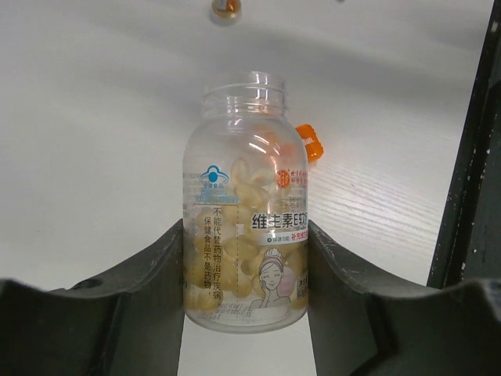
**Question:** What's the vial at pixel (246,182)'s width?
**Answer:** I'd put it at 48 mm.

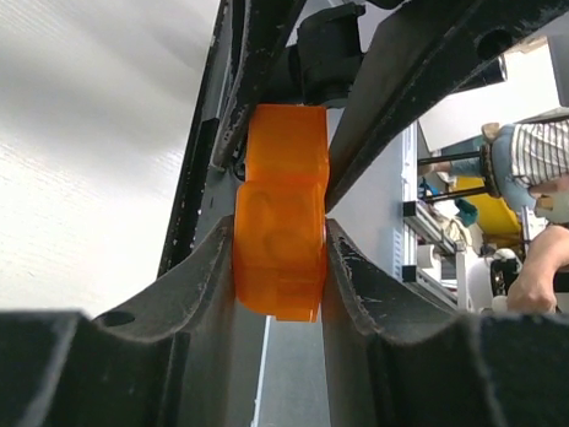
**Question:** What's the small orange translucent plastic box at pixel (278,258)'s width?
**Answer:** I'd put it at 23 mm.

